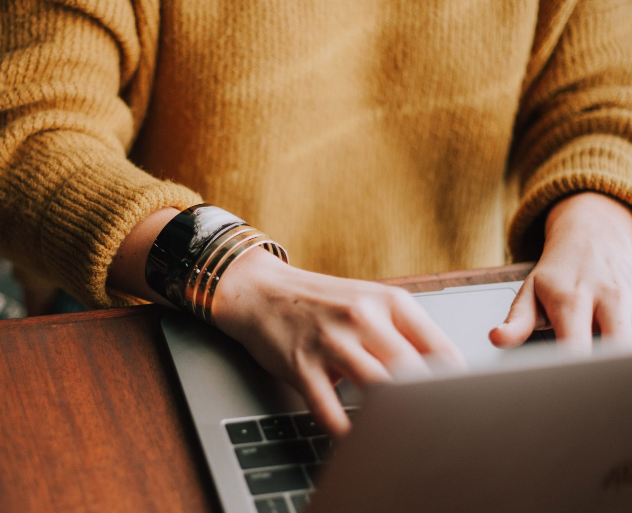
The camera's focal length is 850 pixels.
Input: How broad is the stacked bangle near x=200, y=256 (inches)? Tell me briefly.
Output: Just about 2.7 in.
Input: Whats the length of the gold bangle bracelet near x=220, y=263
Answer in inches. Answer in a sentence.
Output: My estimate is 2.5 in.
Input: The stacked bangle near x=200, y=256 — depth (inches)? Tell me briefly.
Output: Looks like 20.1 in.
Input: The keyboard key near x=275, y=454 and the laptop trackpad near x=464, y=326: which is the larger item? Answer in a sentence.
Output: That would be the laptop trackpad.
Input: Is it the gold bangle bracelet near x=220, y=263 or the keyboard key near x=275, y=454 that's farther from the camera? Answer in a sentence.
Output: I'd go with the gold bangle bracelet.
